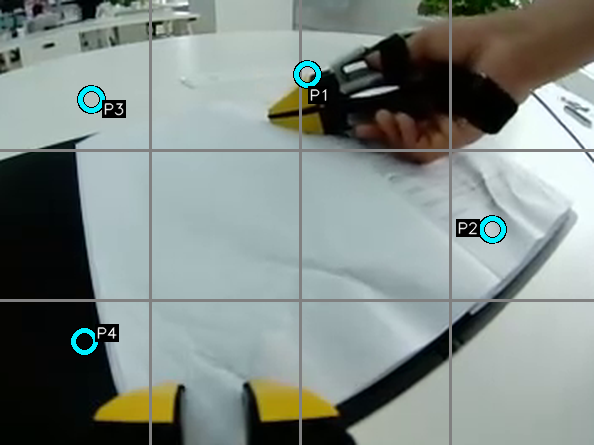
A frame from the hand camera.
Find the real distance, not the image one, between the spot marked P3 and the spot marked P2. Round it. 47 cm
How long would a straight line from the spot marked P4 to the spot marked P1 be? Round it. 50 cm
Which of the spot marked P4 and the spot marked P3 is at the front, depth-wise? The spot marked P4
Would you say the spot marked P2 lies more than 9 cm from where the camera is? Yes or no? Yes
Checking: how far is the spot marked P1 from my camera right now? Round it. 52 cm
